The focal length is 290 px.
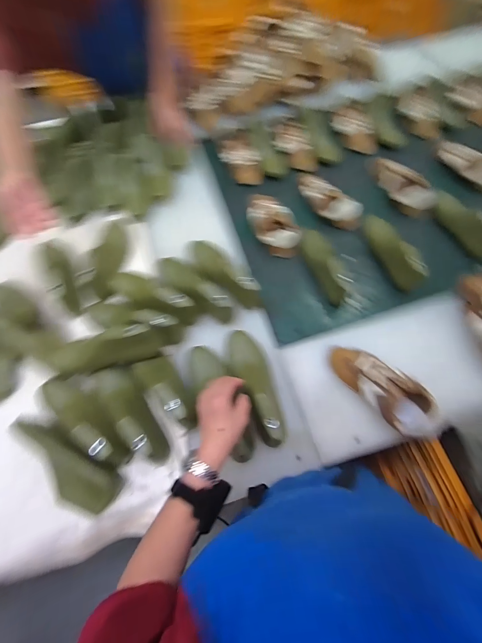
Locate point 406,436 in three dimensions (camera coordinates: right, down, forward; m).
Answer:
(0.301, 0.210, 0.523)

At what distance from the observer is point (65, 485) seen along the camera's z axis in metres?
0.497

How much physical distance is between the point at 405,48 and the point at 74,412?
5.838ft

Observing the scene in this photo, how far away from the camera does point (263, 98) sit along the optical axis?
95.5 centimetres

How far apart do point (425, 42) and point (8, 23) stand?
1436mm

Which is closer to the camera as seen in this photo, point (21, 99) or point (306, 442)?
point (306, 442)

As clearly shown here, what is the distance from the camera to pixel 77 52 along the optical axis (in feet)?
2.425

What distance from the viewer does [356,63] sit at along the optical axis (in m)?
1.006

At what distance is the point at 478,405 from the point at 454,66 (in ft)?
4.391

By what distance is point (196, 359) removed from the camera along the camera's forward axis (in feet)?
2.033

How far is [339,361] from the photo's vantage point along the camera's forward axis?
59.3cm

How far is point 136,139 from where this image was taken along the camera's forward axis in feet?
2.980

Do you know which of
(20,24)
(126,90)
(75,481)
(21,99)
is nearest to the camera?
(75,481)

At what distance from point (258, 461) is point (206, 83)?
1.178 metres

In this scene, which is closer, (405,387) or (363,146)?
(405,387)

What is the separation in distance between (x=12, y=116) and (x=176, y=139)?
42.0 cm

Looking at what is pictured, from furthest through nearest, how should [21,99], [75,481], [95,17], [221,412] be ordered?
1. [21,99]
2. [95,17]
3. [75,481]
4. [221,412]

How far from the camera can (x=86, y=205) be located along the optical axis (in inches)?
35.00

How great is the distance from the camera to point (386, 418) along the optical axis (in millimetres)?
540

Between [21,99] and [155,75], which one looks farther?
[21,99]

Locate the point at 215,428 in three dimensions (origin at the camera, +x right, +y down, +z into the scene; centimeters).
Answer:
(-3.8, 15.7, 42.2)

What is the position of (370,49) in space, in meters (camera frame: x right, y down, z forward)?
(0.438, -0.924, 0.976)

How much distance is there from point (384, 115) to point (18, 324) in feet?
4.308
